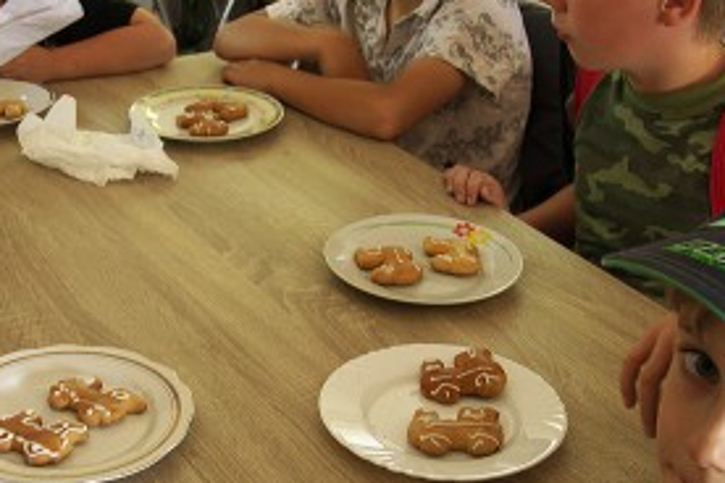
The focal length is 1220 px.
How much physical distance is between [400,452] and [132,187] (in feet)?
2.28

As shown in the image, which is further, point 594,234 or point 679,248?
point 594,234

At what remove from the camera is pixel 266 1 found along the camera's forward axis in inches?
159

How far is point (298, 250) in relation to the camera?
1.48 m

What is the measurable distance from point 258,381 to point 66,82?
1.02 m

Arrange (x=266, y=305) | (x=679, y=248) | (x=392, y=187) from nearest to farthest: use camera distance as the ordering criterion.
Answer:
(x=679, y=248)
(x=266, y=305)
(x=392, y=187)

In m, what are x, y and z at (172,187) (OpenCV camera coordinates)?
(-0.26, -0.07, 1.64)

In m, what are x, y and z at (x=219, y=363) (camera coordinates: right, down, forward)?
(-0.15, 0.12, 1.23)

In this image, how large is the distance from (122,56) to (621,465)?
4.13ft

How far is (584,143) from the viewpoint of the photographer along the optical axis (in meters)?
1.77

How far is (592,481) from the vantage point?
1.08 metres

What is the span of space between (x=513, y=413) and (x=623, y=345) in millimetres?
197

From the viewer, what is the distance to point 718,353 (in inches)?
34.8

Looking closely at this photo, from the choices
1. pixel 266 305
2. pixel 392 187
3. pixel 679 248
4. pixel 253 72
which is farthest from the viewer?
pixel 253 72

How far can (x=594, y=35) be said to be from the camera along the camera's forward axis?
1.62 m

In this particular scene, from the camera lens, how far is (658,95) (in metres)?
1.64

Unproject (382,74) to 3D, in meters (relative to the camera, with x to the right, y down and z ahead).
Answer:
(0.03, -0.29, 2.14)

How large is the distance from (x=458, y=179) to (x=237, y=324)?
0.46m

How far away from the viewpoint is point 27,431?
107 cm

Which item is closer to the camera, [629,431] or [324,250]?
[629,431]

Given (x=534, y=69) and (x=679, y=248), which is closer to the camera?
(x=679, y=248)

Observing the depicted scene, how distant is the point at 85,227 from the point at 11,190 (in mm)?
175

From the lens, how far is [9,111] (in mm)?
1849
